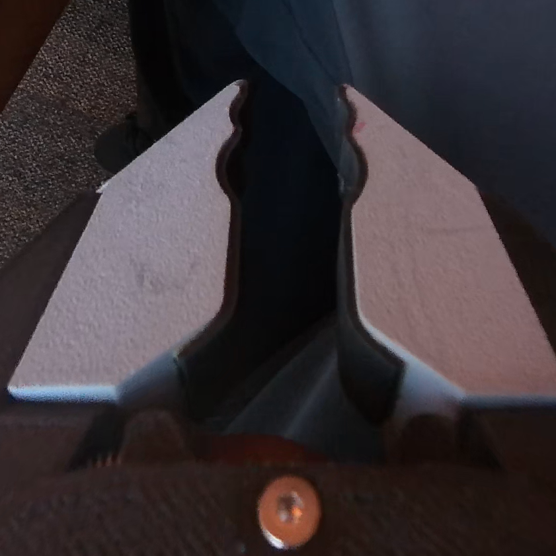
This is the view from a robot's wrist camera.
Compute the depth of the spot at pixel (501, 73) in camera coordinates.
19.1 centimeters.
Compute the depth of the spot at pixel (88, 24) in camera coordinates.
77.5 centimeters.
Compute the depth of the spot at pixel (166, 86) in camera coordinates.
49.8 centimeters.
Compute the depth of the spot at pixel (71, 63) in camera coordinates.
76.8 centimeters.
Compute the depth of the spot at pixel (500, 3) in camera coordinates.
19.2 centimeters.
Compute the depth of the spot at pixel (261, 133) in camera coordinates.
29.4 centimeters.
